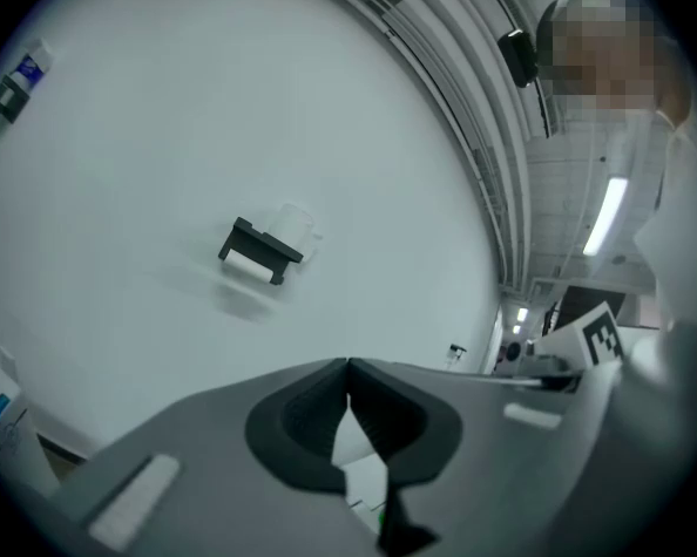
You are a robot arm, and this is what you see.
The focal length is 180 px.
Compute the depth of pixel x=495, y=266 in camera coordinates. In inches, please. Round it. ~85 in.
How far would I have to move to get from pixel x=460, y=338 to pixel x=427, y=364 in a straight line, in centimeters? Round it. ~63 cm.
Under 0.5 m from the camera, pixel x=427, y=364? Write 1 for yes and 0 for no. 0
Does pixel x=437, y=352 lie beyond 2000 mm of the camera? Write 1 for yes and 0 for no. 0
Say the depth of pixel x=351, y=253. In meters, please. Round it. ~0.59 m.
